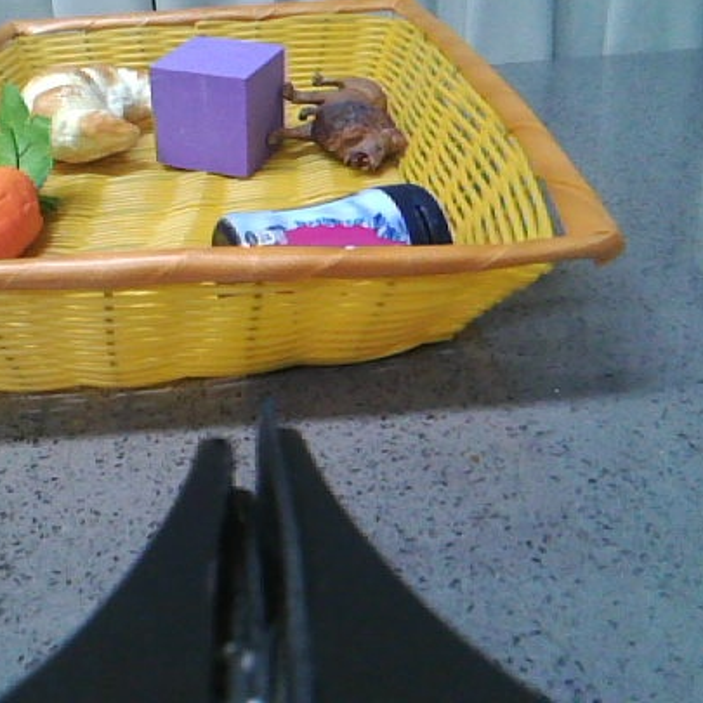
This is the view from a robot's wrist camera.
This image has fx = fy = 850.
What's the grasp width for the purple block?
My estimate is 0.075 m.
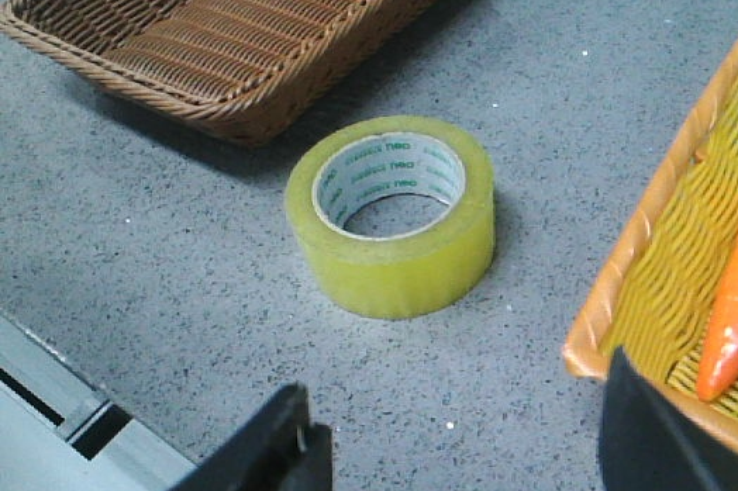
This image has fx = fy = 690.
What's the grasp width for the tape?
My estimate is 0.106 m.
